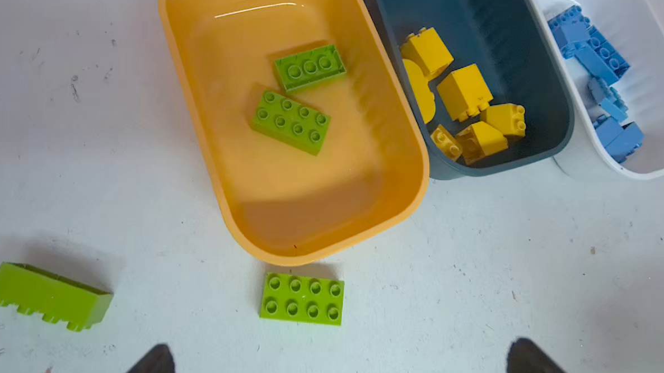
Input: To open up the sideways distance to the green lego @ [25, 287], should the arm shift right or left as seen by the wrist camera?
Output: Right
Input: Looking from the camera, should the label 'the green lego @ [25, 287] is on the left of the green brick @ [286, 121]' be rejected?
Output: No
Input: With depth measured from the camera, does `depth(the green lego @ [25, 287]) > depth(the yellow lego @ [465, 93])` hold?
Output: No
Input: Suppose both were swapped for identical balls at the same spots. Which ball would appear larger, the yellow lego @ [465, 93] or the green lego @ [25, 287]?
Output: The green lego
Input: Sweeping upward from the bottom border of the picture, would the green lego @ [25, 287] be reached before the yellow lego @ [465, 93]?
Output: Yes
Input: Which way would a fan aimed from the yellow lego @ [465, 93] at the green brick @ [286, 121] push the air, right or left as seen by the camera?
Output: Left
